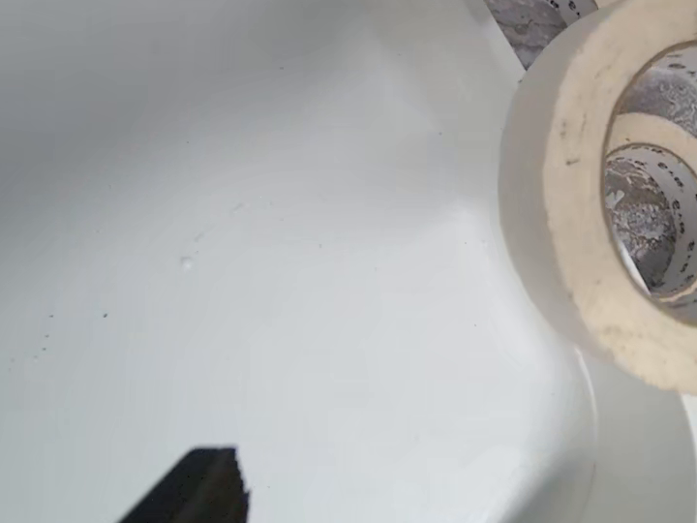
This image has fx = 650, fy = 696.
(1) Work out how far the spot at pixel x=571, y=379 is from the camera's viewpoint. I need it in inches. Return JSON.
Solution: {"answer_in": 13.7}
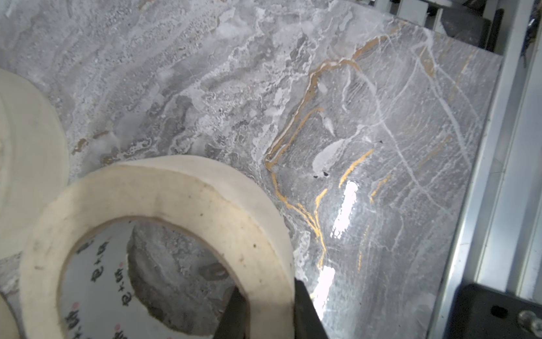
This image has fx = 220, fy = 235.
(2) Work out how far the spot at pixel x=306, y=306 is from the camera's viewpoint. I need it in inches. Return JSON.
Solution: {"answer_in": 3.0}
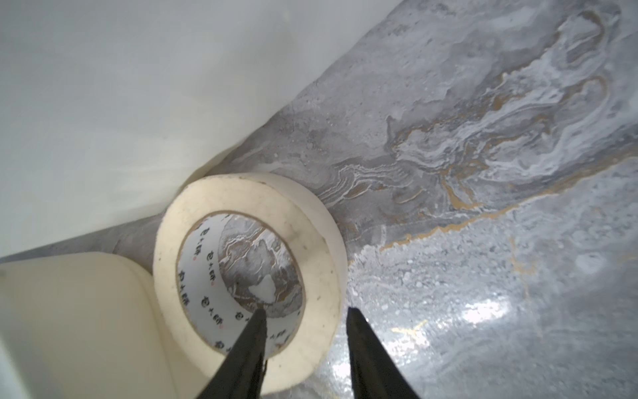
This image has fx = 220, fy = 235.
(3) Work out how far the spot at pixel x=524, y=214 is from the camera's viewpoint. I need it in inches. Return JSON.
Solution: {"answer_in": 4.5}
